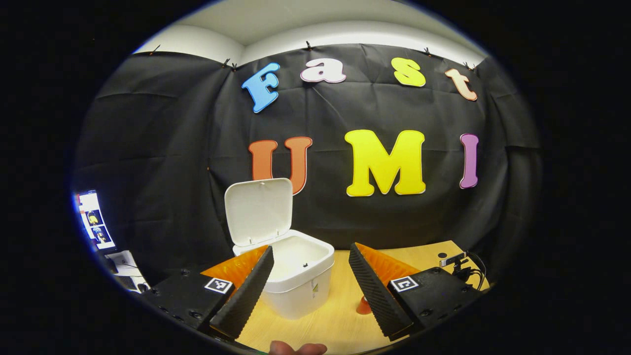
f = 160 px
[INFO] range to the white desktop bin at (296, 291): 9.9 inches
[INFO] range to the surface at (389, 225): 24.2 inches
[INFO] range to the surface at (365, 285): 3.4 inches
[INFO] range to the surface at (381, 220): 24.4 inches
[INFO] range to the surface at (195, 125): 24.9 inches
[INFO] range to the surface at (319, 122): 25.1 inches
